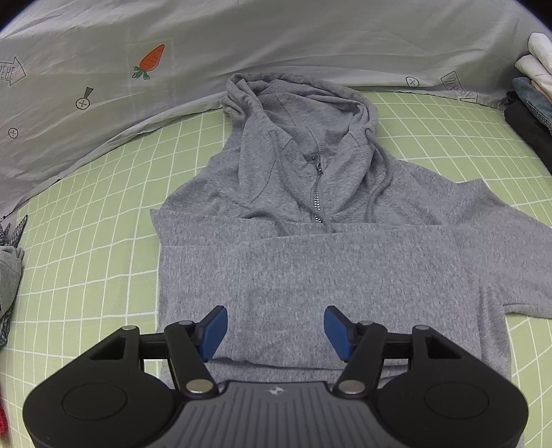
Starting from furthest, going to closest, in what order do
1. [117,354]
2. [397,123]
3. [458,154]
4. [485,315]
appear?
[397,123] > [458,154] > [485,315] > [117,354]

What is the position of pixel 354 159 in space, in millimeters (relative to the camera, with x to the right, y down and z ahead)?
(79, -92, 239)

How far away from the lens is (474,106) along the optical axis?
0.338 metres

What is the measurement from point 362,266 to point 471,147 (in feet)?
0.935

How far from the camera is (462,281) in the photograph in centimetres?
17.9

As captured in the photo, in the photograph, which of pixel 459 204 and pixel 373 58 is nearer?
pixel 459 204

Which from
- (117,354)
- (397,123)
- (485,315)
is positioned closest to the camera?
(117,354)

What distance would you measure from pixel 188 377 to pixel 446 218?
0.889ft

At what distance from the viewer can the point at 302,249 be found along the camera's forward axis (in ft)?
0.722

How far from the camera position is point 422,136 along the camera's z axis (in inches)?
11.66

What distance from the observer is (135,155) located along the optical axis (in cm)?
35.0

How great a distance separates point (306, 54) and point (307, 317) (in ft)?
1.303

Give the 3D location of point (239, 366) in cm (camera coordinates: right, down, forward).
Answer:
(-2.7, 8.9, 18.4)

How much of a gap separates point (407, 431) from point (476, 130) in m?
0.475

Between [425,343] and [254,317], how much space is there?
144mm

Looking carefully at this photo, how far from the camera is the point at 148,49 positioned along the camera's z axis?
26.4 centimetres

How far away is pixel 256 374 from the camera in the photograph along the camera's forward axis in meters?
0.182

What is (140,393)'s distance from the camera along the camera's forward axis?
5.3 centimetres

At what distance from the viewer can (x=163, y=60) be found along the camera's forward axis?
29.0cm

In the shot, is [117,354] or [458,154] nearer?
[117,354]

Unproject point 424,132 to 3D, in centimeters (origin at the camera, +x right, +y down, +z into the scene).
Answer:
(21.7, -17.4, 30.1)

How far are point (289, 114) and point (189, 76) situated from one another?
0.591ft
